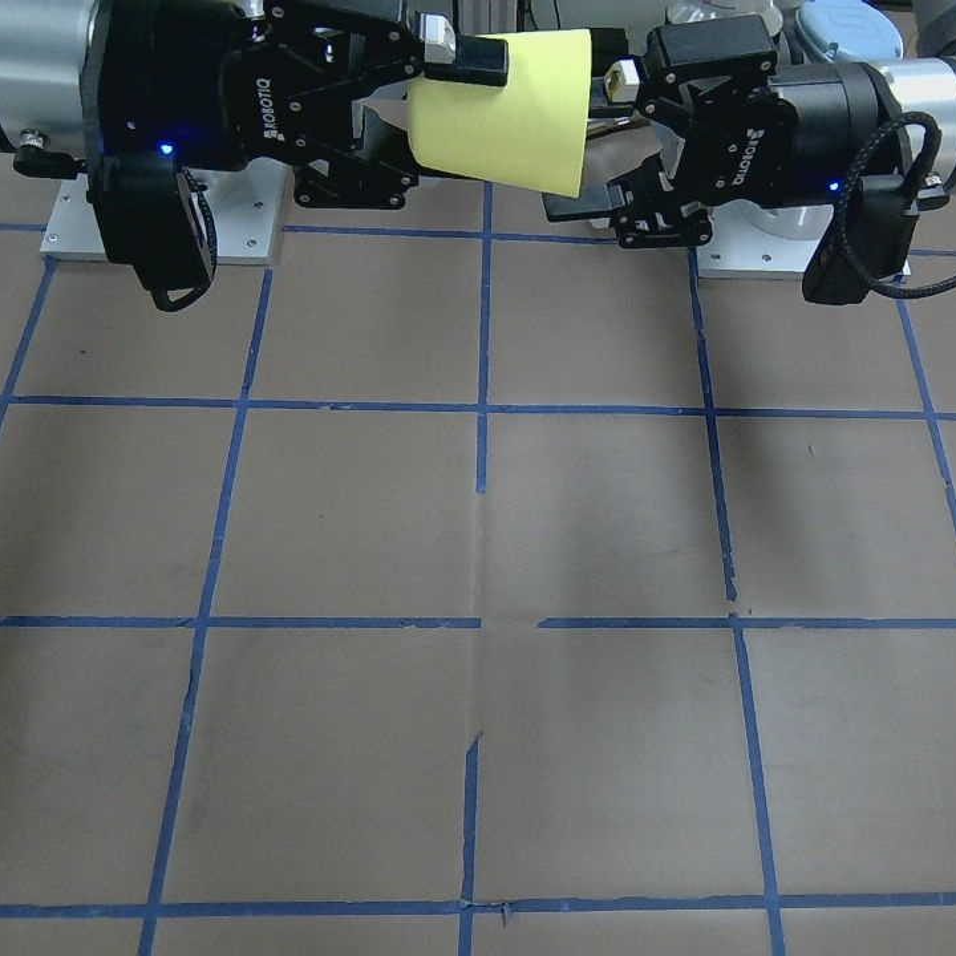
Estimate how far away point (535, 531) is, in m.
0.90
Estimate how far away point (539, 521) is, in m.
0.91
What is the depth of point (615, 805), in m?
0.77
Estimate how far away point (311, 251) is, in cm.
106.3
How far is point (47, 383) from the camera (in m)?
0.95
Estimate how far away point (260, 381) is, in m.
0.98
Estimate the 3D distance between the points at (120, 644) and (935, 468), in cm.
80.9
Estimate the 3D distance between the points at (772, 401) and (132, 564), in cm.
66.1
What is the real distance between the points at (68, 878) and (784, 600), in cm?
64.8
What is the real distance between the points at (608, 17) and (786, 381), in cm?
178.9
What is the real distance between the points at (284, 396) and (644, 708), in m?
0.48
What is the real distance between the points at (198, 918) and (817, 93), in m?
0.72
